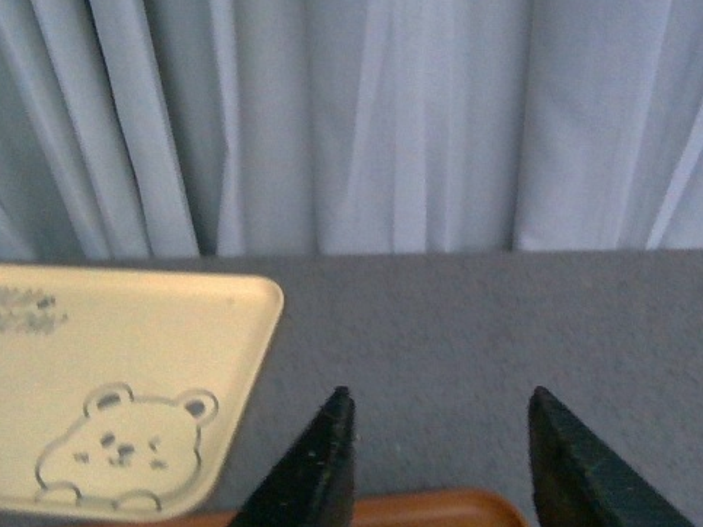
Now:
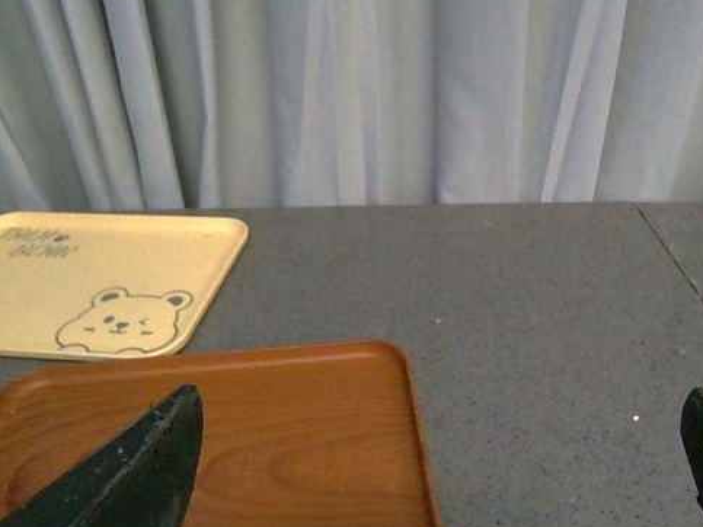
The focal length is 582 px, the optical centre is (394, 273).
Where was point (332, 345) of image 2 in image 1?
[418, 497]
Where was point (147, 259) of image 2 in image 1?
[156, 337]
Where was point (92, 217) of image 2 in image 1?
[84, 273]
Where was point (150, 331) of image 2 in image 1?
[163, 461]
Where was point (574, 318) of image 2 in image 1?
out of view
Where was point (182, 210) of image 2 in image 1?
[197, 260]
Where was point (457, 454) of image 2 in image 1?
out of view
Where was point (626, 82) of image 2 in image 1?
out of view
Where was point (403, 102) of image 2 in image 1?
[480, 127]
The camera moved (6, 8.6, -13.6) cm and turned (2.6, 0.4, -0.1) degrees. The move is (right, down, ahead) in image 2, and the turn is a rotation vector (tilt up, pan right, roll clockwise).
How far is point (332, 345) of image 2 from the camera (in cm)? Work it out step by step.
Same point in image 1: (418, 497)
Lens distortion: small
Corrected for the turn = (418, 497) rotated by (-2.6, -0.4, 0.1) degrees = (414, 528)
Parallax in y = 528 - 345 = 183 px
Pixels from centre = 528 - 273 = 255 px
Depth = (focal length * move down - pixels from centre * move ahead) / parallax = (582 * 8.6 - 255 * (-13.6)) / 183 = (5005.2 - (-3468)) / 183 = 8473.2 / 183 = 46.3 cm
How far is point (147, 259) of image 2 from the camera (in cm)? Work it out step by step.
Same point in image 1: (156, 337)
Lens distortion: small
Corrected for the turn = (156, 337) rotated by (-2.6, -0.4, 0.1) degrees = (150, 364)
Parallax in y = 364 - 259 = 105 px
Pixels from centre = 364 - 273 = 91 px
Depth = (focal length * move down - pixels from centre * move ahead) / parallax = (582 * 8.6 - 91 * (-13.6)) / 105 = (5005.2 - (-1237.6)) / 105 = 6242.8 / 105 = 59.5 cm
